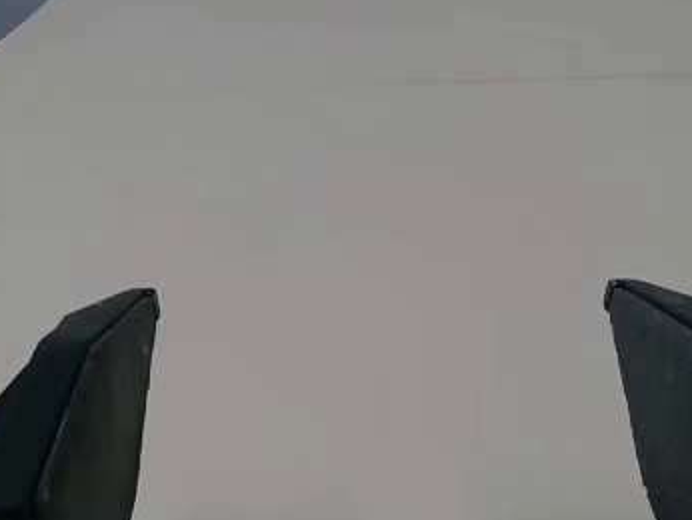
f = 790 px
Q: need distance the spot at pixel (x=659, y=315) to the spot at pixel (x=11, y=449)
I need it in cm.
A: About 8.3 cm.
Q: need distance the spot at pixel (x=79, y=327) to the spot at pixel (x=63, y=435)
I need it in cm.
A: About 2.1 cm.
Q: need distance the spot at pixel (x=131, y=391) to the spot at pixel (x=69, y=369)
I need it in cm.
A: About 1.8 cm.
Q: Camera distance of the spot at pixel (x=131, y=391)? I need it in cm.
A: About 11.1 cm.
